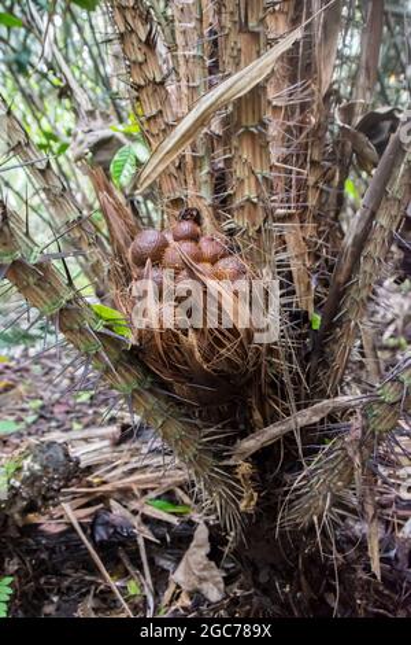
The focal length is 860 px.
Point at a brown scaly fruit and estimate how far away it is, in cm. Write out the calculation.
Location: (176, 255)
Opposite edges: (162, 262), (197, 247)
Size in pixels = sqrt((197 - 162)^2 + (262 - 247)^2) = 38 px
Real size: about 5.0 cm
Distance = focal length * real size / size in pixels = 860 * 5.0 / 38 = 113.2 cm
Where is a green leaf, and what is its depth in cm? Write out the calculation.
Location: (123, 166)
Opposite edges: (118, 187), (128, 146)
Size in pixels = sqrt((128 - 118)^2 + (187 - 146)^2) = 42 px
Real size: about 7.1 cm
Distance = focal length * real size / size in pixels = 860 * 7.1 / 42 = 145.4 cm
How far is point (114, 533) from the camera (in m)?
1.677
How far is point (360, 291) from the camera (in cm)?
125.8
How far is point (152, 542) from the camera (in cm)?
169.3
